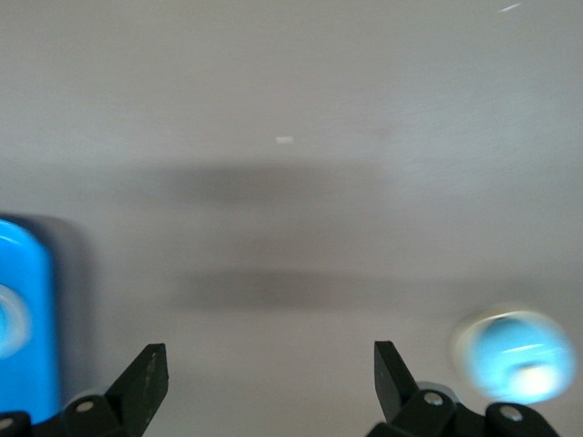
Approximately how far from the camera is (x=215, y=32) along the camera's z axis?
0.249 m

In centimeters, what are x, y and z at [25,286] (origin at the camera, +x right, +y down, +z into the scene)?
(-23.2, 5.7, 30.2)

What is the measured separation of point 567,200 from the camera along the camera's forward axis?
0.768 feet

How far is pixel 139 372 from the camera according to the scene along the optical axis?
123 mm

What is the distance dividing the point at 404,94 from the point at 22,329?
1.202 feet

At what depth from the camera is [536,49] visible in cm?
22.4

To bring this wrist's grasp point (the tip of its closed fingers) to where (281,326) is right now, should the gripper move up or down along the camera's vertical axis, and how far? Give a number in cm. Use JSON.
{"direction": "down", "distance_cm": 2.4}

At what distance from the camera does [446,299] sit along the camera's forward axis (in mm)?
256

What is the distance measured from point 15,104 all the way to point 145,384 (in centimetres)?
27.4

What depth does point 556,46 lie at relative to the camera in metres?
0.222

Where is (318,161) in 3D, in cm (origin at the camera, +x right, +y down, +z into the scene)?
(1.8, -4.2, 25.4)

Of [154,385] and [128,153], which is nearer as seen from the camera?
[154,385]

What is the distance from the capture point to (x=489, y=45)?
0.227 m

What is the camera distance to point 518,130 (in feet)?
0.761

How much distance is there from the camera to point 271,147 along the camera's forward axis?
0.843 ft

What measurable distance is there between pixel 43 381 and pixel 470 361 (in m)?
0.342

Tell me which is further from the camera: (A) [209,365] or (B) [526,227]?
(A) [209,365]

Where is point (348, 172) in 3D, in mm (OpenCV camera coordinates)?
(39, -34, 252)

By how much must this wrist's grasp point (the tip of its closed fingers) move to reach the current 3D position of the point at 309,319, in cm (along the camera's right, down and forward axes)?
(2.3, 1.7, 11.0)

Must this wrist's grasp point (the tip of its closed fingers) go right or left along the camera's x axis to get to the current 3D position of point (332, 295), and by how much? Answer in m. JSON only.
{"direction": "right", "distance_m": 0.040}

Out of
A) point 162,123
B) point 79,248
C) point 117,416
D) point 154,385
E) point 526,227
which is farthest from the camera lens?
point 79,248

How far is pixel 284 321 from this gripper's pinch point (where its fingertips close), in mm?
115

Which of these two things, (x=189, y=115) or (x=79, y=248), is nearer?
(x=189, y=115)

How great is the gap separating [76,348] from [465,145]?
355 mm

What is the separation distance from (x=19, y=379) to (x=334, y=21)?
0.403 metres

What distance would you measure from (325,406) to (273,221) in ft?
0.513

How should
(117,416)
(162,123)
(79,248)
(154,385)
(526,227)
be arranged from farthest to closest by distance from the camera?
1. (79,248)
2. (162,123)
3. (526,227)
4. (154,385)
5. (117,416)
